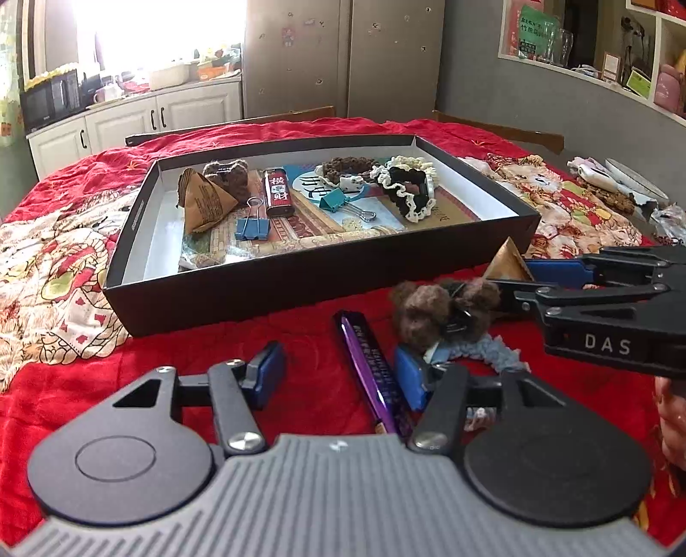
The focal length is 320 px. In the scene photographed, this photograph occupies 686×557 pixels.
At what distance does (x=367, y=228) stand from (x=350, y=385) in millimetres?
141

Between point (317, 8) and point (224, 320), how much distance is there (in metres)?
1.369

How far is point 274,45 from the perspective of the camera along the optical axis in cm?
103.8

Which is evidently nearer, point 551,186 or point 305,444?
point 305,444

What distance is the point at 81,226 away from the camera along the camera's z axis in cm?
26.7

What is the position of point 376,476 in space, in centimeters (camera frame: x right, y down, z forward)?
(0.7, 3.7, 4.9)

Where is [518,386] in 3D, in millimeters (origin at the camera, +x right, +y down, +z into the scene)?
(54, 35, 81)

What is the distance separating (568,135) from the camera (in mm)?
820

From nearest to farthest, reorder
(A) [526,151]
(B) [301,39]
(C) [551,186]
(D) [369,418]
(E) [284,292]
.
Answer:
1. (D) [369,418]
2. (E) [284,292]
3. (C) [551,186]
4. (A) [526,151]
5. (B) [301,39]

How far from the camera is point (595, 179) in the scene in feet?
1.494

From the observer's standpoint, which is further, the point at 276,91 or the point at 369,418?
the point at 276,91

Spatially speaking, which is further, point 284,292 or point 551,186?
point 551,186

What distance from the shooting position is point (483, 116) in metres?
1.204

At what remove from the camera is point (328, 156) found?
0.359 metres

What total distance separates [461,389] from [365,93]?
4.795ft

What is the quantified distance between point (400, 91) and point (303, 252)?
57.07 inches

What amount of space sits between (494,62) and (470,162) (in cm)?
108.0

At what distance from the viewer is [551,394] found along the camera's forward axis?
2.81 inches

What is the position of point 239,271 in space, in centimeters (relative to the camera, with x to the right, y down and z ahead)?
(-5.3, 0.0, 16.2)

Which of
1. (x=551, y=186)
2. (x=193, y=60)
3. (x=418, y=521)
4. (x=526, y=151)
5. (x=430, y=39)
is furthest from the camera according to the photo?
(x=193, y=60)

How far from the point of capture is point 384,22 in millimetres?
1078

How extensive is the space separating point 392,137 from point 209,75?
5.224 ft

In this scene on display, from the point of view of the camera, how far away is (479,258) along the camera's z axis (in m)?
0.229
